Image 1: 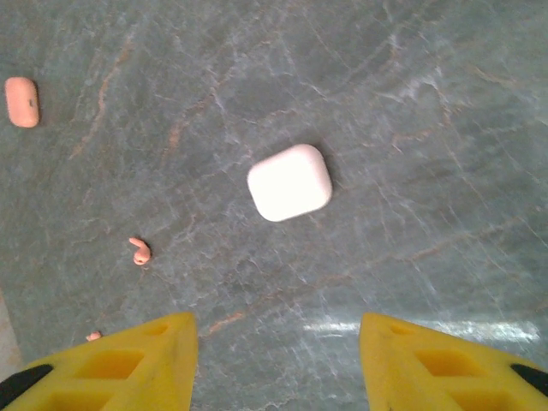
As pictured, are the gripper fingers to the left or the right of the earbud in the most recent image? right
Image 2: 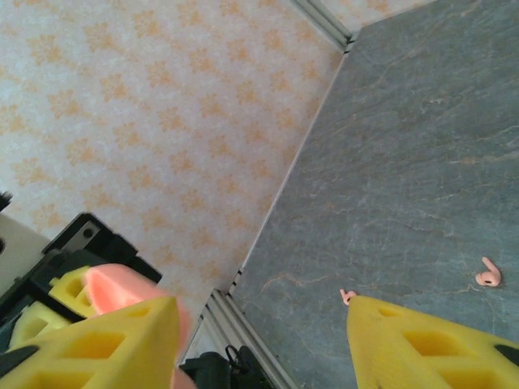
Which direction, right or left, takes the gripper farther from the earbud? left
